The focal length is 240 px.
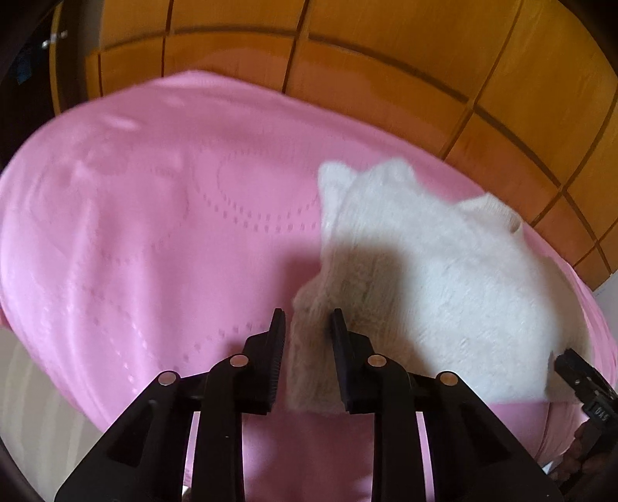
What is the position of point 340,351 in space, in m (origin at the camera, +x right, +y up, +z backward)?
(0.014, -0.039, -0.093)

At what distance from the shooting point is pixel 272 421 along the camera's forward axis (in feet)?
0.341

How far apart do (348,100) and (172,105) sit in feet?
1.172

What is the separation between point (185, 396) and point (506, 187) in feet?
2.318

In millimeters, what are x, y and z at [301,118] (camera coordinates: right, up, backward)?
(-12, 233, -353)

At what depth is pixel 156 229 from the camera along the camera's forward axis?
0.160 m

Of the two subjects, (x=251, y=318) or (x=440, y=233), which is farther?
(x=440, y=233)

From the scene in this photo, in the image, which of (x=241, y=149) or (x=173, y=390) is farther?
(x=241, y=149)

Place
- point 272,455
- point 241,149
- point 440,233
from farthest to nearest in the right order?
point 241,149
point 440,233
point 272,455

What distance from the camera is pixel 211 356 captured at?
12.1cm

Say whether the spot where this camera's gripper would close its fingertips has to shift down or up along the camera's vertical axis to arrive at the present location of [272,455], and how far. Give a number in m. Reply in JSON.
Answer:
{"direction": "down", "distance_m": 0.070}

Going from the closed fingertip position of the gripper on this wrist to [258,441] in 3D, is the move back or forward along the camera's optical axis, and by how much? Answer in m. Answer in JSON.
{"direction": "back", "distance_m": 0.035}

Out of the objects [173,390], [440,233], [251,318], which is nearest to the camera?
[173,390]

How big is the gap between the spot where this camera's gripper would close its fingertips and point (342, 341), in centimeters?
3.6

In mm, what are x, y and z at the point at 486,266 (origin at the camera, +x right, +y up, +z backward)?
(151, -8, -161)

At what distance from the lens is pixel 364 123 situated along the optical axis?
0.467 metres

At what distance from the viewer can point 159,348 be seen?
0.375ft

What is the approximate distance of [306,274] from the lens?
172 mm

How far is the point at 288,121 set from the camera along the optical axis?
1.092ft

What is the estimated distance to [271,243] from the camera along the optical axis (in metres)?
0.181

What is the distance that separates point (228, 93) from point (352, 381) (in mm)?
508

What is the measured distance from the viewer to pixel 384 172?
20.9cm

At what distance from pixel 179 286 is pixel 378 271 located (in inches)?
5.19

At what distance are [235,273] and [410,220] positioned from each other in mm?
138

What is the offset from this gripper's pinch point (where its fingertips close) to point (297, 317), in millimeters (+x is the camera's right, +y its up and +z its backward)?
(-6, -1, -8)

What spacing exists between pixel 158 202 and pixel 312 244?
140 mm
